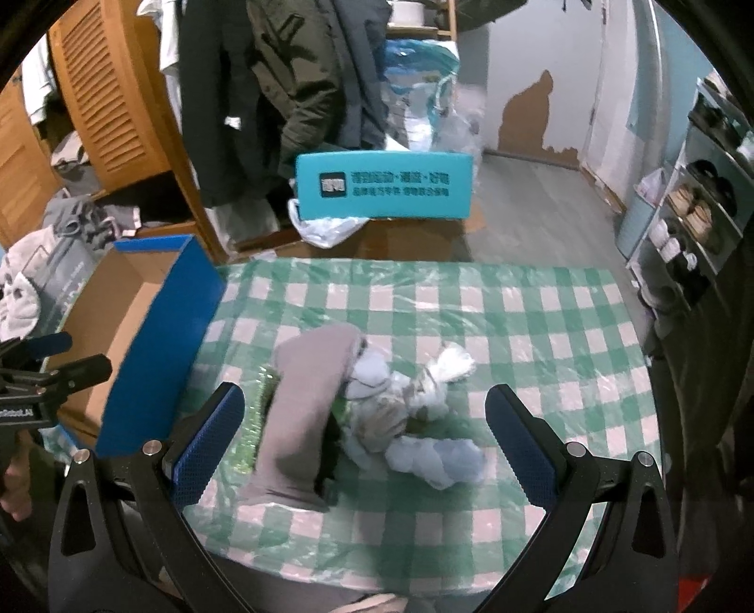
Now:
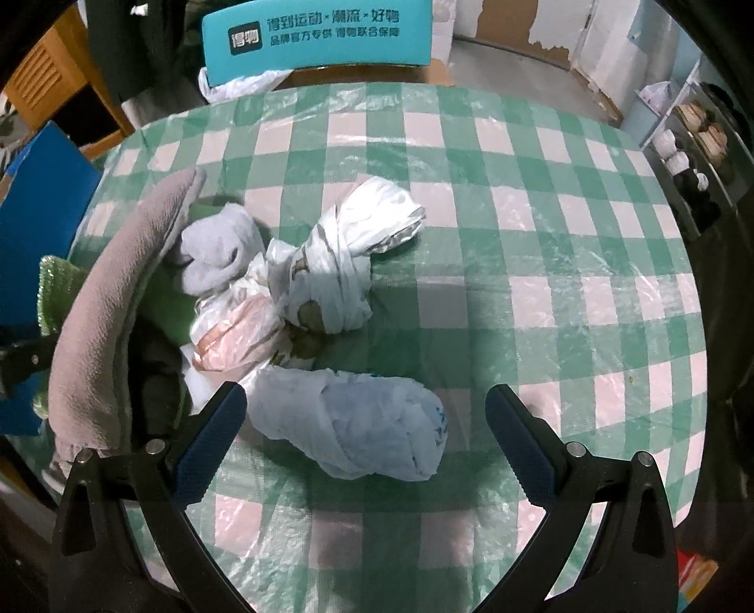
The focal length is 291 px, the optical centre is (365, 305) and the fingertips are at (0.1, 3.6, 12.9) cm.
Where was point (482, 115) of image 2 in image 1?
[506, 285]
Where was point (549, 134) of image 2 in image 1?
[548, 290]
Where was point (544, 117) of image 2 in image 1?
[545, 277]
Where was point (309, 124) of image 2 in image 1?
[403, 292]
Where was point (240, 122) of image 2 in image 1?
[355, 281]
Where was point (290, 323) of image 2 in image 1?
[410, 416]
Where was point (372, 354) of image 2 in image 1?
[447, 430]
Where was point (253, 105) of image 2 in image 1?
[363, 270]
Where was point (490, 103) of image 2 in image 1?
[512, 274]
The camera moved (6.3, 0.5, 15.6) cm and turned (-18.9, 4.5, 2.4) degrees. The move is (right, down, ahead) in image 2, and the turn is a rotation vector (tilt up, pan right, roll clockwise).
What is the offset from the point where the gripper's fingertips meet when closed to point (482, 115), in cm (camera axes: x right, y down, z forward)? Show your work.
Match in image 1: (506, 285)
Lens distortion: too large to triangulate
Depth by eye ≈ 19.1 cm
Right of the camera ≈ 9.8 cm
Down from the camera ≈ -15.8 cm
From the fingertips = (right, down, depth) − fingertips = (9.8, -15.8, 19.1) − (0.1, 3.6, 12.9) = (9.7, -19.4, 6.2) cm
Would the fingertips close on that exact spot? no
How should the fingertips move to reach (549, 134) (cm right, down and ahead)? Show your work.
Match in image 1: (548, 290)
Lens distortion: too large to triangulate
Depth by eye ≈ 18.6 cm
Right of the camera ≈ 16.4 cm
Down from the camera ≈ -15.1 cm
From the fingertips = (right, down, depth) − fingertips = (16.4, -15.1, 18.6) − (0.1, 3.6, 12.9) = (16.3, -18.7, 5.7) cm
Would the fingertips close on that exact spot? no
